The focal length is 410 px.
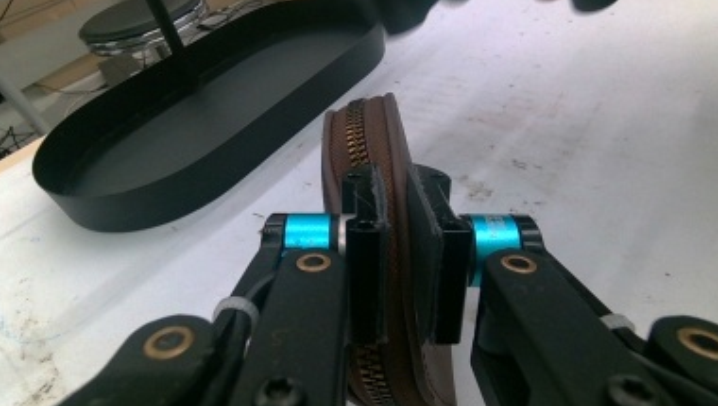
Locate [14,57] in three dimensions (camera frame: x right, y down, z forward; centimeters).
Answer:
(-123.4, -52.2, 143.7)

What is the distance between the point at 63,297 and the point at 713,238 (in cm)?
31.6

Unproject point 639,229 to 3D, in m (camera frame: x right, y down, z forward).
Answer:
(0.127, 0.012, 0.186)

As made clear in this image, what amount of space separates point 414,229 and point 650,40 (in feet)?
1.013

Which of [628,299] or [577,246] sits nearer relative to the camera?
[628,299]

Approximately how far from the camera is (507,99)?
0.897ft

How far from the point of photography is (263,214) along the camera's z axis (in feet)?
0.773

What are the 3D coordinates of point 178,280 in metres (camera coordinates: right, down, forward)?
(-0.094, 0.040, 0.212)

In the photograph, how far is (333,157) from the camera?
127 mm

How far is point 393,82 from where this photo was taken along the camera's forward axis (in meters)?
0.315

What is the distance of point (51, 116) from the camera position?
6.056 ft

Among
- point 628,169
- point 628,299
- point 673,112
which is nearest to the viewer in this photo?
point 628,299

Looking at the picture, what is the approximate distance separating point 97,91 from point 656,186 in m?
2.338

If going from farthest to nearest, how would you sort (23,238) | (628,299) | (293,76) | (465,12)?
(465,12)
(293,76)
(23,238)
(628,299)

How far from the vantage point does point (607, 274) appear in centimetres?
17.4

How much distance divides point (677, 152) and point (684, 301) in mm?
95

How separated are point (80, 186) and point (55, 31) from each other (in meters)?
1.680

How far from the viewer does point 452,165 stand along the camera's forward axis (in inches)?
9.34

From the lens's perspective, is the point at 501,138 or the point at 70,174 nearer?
the point at 501,138

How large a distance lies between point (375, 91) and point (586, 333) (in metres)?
0.273

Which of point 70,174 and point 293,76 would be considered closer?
point 70,174

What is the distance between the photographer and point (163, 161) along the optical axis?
290 mm

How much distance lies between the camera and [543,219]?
19.9 centimetres
